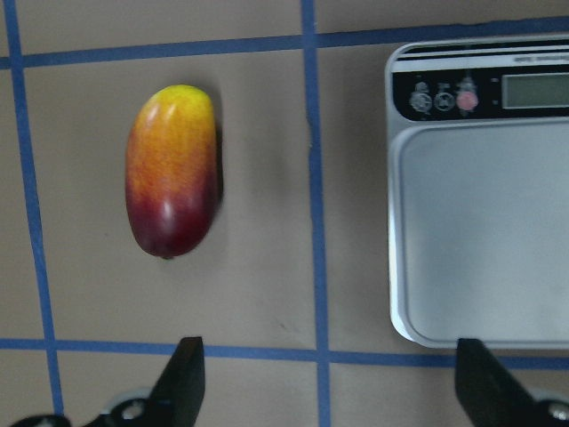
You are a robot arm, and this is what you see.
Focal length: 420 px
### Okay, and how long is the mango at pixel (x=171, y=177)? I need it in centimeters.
about 12.7 centimeters

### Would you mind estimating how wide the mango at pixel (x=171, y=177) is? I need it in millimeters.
about 66 millimeters

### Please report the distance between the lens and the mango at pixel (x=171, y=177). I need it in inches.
about 11.6 inches

